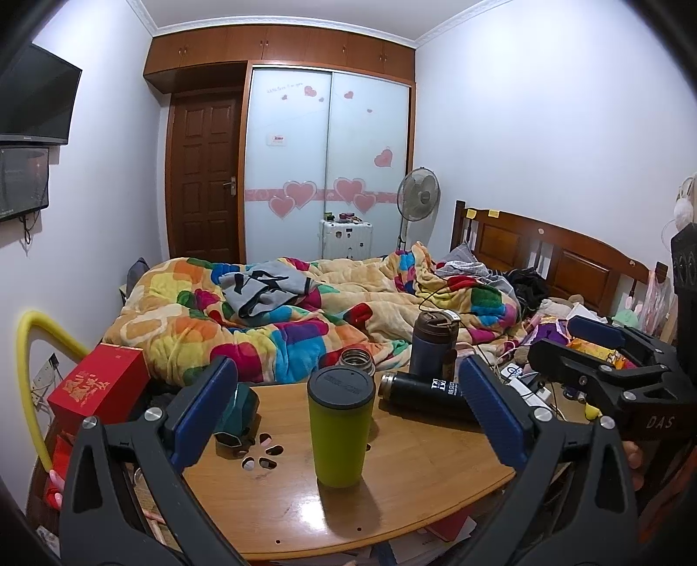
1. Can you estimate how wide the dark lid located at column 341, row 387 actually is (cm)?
About 6.5 cm.
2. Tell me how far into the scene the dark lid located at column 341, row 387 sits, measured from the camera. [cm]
It's roughly 24.2 cm from the lens.
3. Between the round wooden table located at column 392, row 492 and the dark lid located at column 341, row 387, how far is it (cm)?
Just about 19.9 cm.
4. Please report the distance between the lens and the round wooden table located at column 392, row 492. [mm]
About 276 mm.
